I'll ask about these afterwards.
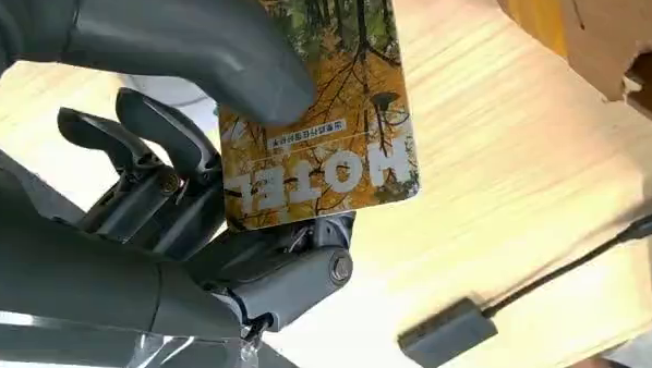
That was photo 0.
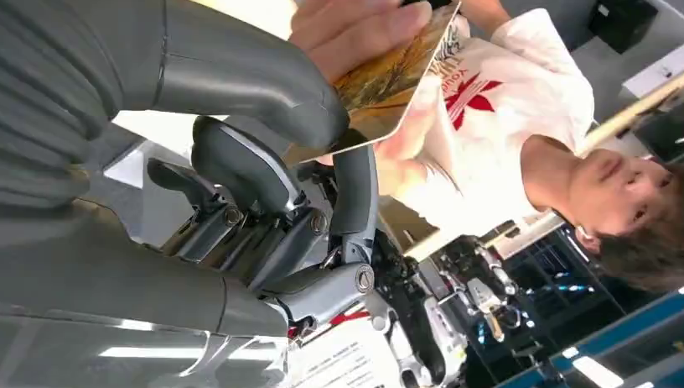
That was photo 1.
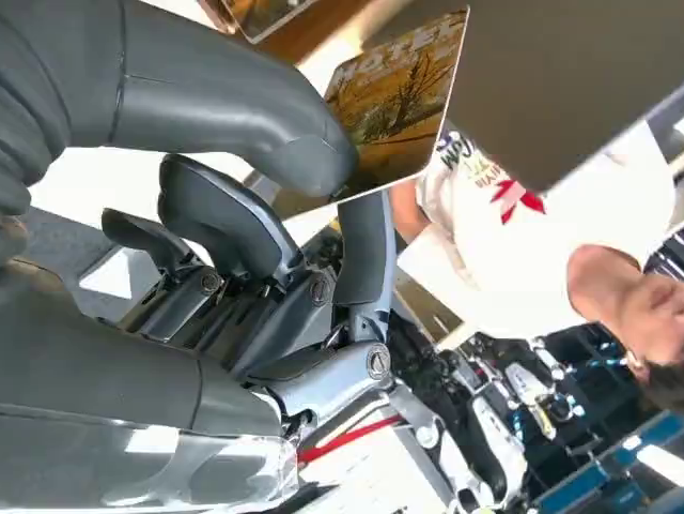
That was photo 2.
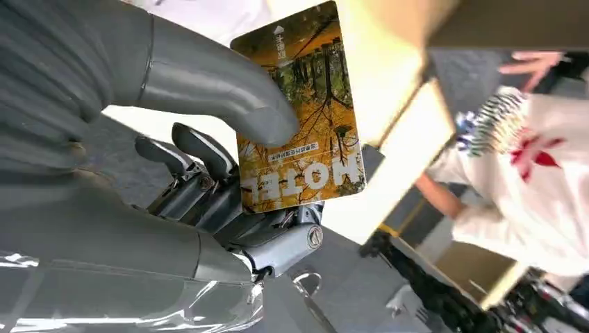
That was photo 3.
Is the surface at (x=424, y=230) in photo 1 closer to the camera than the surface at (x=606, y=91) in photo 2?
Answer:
No
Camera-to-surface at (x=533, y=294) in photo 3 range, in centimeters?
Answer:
Roughly 322.6 centimetres
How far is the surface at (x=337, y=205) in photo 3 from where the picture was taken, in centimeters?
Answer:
Roughly 50.6 centimetres
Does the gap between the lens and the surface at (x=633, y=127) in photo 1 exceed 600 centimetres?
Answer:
No
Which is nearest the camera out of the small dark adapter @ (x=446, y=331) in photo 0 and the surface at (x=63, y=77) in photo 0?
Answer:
The surface at (x=63, y=77) in photo 0
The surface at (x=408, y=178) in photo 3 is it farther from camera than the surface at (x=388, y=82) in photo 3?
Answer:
Yes
